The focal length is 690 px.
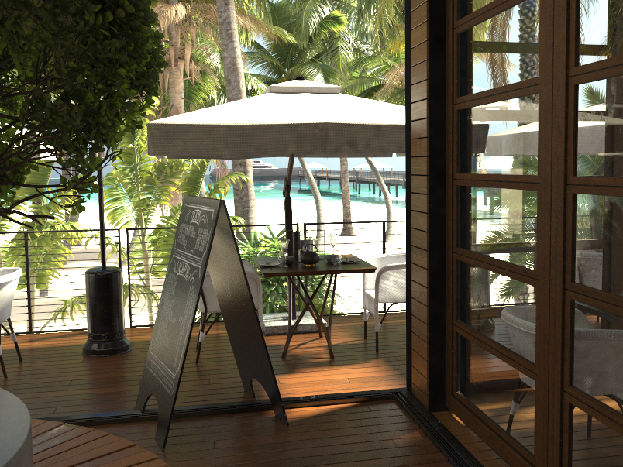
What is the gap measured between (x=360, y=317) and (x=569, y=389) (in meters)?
4.30

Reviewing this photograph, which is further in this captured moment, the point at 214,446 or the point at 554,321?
the point at 214,446

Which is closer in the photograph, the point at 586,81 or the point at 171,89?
the point at 586,81

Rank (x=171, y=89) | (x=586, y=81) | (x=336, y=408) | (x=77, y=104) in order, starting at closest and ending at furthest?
(x=77, y=104) → (x=586, y=81) → (x=336, y=408) → (x=171, y=89)

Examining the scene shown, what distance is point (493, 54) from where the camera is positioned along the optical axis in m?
3.56

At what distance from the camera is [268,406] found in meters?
4.49

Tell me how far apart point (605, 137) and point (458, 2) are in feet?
5.71

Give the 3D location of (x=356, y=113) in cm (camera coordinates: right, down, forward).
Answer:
(33, -88, 501)

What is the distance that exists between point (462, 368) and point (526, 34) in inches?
78.9

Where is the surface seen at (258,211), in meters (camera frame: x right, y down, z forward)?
(-4.76, -2.03, 62.10)

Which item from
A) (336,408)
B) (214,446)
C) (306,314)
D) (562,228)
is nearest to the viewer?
(562,228)

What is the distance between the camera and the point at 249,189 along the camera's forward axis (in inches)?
510

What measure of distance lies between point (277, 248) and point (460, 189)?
762cm

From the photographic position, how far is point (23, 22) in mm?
1137

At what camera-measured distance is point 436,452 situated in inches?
149

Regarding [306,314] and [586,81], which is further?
[306,314]

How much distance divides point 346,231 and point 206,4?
1807cm

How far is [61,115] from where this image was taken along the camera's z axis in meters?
1.32

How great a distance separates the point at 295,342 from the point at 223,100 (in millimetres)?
22467

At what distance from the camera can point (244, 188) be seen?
12920 mm

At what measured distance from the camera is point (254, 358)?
14.4ft

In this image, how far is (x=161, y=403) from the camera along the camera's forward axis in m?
4.09

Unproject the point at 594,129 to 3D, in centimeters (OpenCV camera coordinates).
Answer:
(112, -41, 267)
